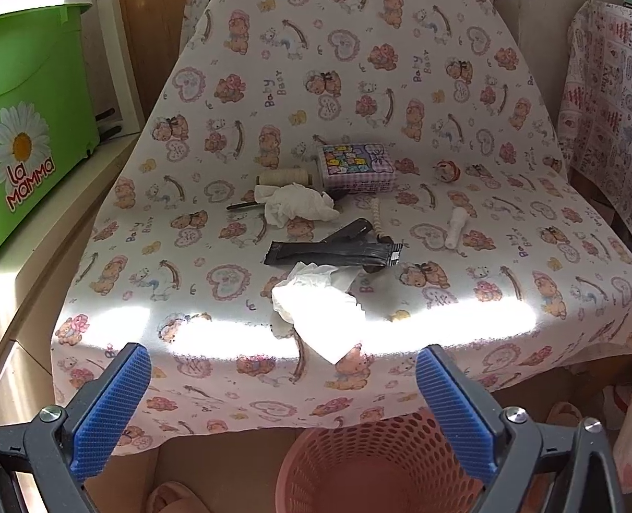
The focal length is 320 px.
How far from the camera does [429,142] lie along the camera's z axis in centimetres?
34.3

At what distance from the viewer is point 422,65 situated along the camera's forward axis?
0.978 ft

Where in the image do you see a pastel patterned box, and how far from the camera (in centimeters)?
[357, 169], 29.7 centimeters

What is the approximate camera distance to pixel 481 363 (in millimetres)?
193

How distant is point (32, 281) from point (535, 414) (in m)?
0.842

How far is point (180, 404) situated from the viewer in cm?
26.2

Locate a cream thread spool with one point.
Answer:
(284, 176)

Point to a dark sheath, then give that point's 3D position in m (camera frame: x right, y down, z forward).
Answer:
[331,249], at (0.011, -0.005, 0.227)

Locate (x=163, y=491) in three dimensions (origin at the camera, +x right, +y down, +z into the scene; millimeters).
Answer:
(-247, 406, 391)

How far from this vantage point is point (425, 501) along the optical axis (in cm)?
37.4

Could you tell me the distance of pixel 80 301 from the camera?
0.208 metres

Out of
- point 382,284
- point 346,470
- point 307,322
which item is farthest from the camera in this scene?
point 346,470

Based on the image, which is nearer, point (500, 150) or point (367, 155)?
point (367, 155)

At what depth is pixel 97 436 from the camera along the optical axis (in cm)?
6.1

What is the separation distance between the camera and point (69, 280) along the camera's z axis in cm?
28.9

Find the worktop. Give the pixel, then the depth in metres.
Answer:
(232,197), 0.315 metres

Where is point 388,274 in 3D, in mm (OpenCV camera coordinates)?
(52, 13, 229)

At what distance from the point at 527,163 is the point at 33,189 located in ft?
2.134

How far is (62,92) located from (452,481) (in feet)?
2.461

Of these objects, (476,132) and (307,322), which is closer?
(307,322)

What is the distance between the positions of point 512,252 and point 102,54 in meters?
0.619
